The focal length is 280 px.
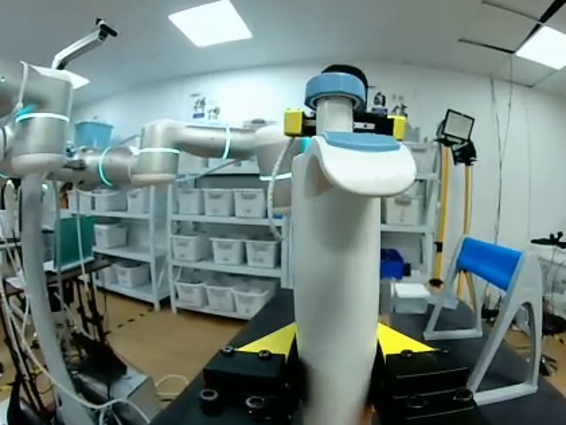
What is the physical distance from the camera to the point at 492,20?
137.8 centimetres

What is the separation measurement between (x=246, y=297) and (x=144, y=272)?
148.9 centimetres

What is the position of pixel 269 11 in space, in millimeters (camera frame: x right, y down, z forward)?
(-195, -1636, 1909)

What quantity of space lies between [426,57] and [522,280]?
2766 millimetres

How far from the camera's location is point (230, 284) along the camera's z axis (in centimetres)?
258.9

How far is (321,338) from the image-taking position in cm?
7.1

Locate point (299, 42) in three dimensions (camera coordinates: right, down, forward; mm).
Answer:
(83, -1635, 2390)

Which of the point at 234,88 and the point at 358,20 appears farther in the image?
the point at 234,88

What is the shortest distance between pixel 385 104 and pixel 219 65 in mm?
1894

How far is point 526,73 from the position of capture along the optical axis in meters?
1.877

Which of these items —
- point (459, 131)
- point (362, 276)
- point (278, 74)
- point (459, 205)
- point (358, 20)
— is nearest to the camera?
point (362, 276)

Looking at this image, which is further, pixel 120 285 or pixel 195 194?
pixel 120 285

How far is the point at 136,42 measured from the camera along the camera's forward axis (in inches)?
88.41

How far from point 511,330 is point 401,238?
1.477m

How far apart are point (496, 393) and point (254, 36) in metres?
2.908

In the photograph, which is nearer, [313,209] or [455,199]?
[313,209]

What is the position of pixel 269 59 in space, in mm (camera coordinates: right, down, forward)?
(-209, -1642, 2769)

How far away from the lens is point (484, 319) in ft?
6.989

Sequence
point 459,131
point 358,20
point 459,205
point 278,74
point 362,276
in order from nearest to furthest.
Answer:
point 362,276 < point 459,131 < point 358,20 < point 459,205 < point 278,74

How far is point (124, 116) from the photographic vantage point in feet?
11.182

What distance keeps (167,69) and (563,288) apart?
519.4cm

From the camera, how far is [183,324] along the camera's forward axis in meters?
2.344

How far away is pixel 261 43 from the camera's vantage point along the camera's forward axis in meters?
2.446
